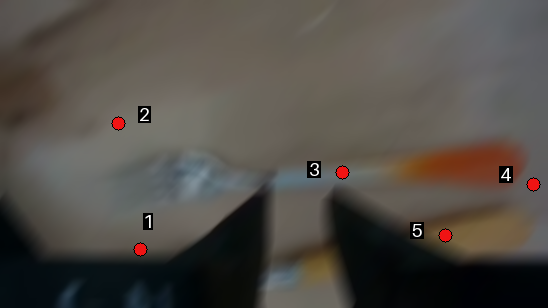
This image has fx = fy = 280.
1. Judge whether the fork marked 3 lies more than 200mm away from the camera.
no
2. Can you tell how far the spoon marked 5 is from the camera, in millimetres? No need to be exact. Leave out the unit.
130
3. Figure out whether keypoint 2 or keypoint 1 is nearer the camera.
keypoint 2
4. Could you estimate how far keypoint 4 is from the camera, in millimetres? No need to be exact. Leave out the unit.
121
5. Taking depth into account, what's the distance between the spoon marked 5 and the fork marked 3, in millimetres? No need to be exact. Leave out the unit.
58
